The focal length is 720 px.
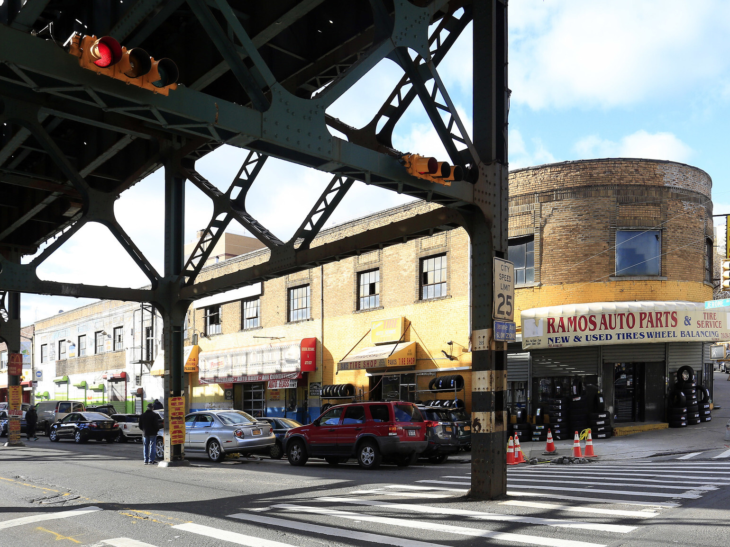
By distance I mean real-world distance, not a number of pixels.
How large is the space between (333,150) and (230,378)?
30467 mm

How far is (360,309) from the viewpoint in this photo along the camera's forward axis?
32.0 meters

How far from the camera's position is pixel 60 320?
2509 inches

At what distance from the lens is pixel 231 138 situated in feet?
28.8

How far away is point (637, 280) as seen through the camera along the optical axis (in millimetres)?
25301

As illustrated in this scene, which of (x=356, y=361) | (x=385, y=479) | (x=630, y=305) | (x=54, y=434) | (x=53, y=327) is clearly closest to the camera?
(x=385, y=479)

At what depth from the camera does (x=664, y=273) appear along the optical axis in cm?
2548

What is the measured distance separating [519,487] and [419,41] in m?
7.85

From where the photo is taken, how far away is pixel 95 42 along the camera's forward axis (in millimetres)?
7328

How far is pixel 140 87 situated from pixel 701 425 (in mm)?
24402

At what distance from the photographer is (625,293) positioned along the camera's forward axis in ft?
82.9

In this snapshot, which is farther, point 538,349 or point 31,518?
point 538,349

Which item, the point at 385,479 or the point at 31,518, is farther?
the point at 385,479

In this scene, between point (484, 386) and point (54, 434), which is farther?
point (54, 434)

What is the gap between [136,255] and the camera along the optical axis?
62.0 feet

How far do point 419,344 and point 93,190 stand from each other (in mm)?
14376

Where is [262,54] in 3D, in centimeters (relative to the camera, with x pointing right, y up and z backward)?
(-196, 421, -1409)

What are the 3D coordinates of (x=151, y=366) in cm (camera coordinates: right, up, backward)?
(-1353, -592, -4722)

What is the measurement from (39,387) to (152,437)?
5421 cm

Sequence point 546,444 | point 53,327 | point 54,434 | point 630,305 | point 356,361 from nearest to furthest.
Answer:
point 546,444
point 630,305
point 356,361
point 54,434
point 53,327

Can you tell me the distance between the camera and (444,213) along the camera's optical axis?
11.8 meters

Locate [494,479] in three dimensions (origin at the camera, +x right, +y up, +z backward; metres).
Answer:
(2.02, -3.21, -11.16)

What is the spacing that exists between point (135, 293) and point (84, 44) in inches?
493
